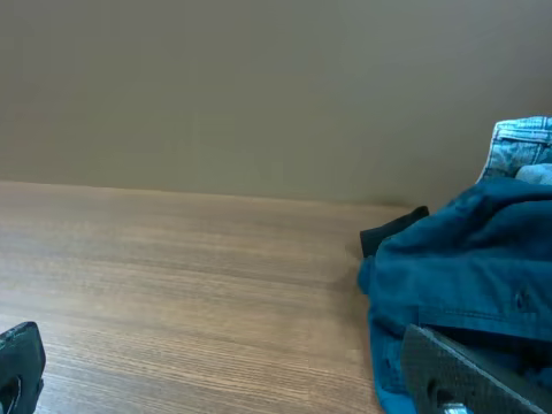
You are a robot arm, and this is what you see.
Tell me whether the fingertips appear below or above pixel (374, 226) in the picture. below
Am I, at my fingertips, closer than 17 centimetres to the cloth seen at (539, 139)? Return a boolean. false
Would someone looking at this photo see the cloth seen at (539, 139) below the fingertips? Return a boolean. false
